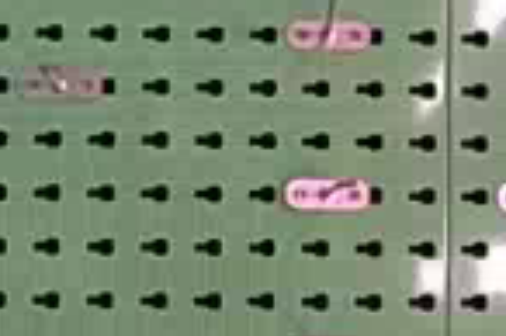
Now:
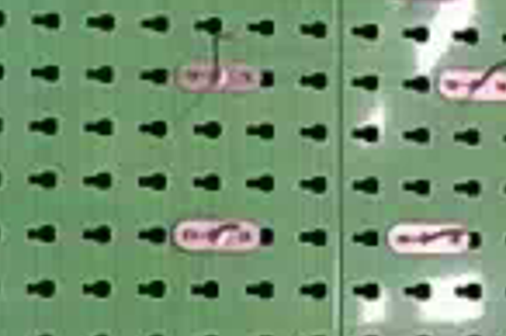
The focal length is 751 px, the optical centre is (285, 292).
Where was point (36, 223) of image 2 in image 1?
[149, 183]
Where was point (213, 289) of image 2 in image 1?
[323, 247]
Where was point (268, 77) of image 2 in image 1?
[377, 35]
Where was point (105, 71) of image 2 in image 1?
[215, 30]
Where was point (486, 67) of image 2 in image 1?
out of view
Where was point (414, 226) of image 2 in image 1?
out of view
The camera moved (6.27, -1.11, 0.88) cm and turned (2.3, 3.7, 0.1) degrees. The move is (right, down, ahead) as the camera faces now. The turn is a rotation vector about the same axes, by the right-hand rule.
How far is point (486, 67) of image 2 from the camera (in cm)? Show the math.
Match in image 1: out of view, so can't triangulate
Depth by eye ≈ 80.4 cm
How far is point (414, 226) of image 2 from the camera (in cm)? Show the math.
Match in image 1: out of view, so can't triangulate
Depth by eye ≈ 78.7 cm
